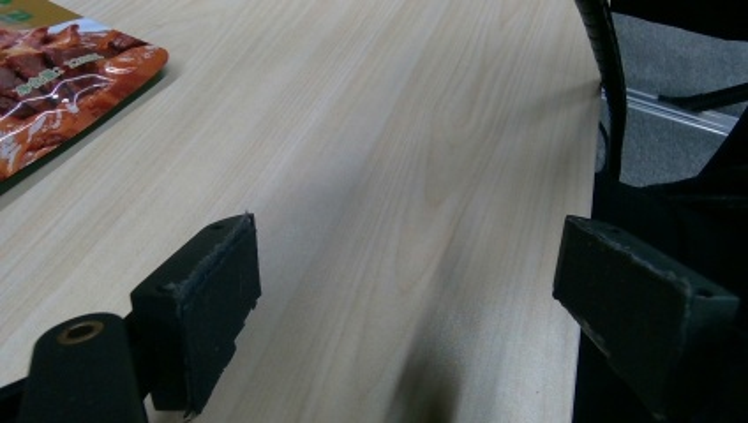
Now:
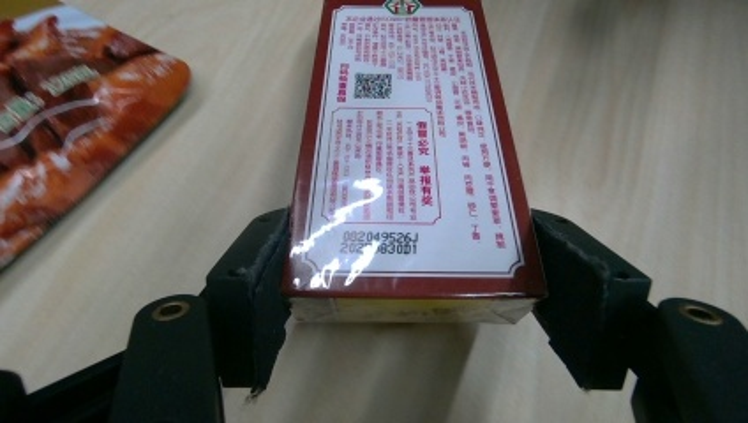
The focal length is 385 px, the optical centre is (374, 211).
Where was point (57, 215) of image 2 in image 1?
[68, 139]
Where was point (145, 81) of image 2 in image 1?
[136, 62]
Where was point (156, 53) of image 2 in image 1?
[145, 45]
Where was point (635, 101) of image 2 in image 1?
[499, 75]
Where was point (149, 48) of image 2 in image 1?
[141, 42]
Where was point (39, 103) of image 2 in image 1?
[61, 72]
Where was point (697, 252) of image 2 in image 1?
[532, 167]
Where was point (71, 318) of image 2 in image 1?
[71, 202]
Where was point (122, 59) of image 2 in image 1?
[121, 49]
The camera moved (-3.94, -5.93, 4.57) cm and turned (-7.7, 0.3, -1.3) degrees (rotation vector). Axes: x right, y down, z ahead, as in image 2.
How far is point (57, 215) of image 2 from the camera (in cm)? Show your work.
Match in image 1: (68, 139)
Lens distortion: small
Without the rotation = (68, 139) rotated by (7.7, -0.3, 1.3) degrees = (56, 76)
Parallax in y = 76 − 215 = -139 px
Pixels from centre = 76 − 211 = -135 px
Depth = (focal length × move down − pixels from centre × move ahead) ÷ parallax = (385 × (-5.93) − (-135) × 4.57) ÷ (-139) = (-2283.05 − (-616.95)) ÷ (-139) = -1666.1 ÷ (-139) = 12.0 cm
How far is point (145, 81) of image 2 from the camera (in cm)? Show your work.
Match in image 1: (136, 62)
Lens distortion: small
Without the rotation = (136, 62) rotated by (7.7, -0.3, 1.3) degrees = (122, -8)
Parallax in y = -8 − 81 = -89 px
Pixels from centre = -8 − 211 = -219 px
Depth = (focal length × move down − pixels from centre × move ahead) ÷ parallax = (385 × (-5.93) − (-219) × 4.57) ÷ (-89) = (-2283.05 − (-1000.83)) ÷ (-89) = -1282.22 ÷ (-89) = 14.4 cm
